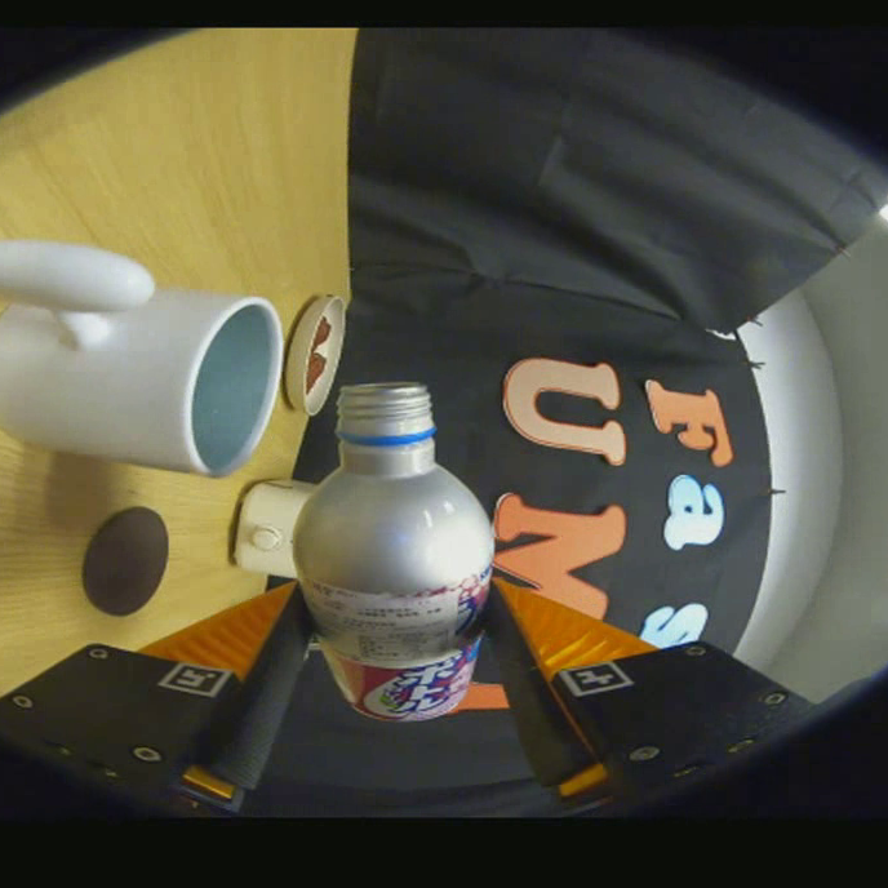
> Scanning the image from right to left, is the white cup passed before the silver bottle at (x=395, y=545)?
no
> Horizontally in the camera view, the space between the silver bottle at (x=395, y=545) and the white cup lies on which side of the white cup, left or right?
right
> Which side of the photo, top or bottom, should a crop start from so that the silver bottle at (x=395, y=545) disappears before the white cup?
bottom
